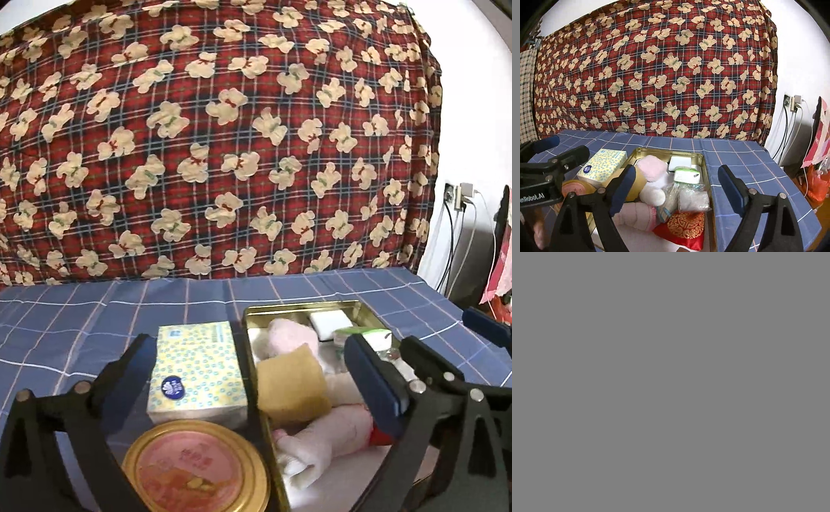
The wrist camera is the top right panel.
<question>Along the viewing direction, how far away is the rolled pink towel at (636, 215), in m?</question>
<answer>Approximately 0.145 m.</answer>
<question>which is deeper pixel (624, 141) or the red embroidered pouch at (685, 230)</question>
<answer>Pixel (624, 141) is the more distant one.</answer>
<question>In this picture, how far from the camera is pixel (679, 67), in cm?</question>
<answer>It's about 42.2 cm away.</answer>
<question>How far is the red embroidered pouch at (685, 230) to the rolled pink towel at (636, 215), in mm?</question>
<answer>I'd say 78 mm.</answer>
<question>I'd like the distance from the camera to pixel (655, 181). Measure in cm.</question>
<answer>Approximately 27.8 cm.</answer>
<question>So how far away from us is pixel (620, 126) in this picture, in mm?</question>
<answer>It's 523 mm away.</answer>
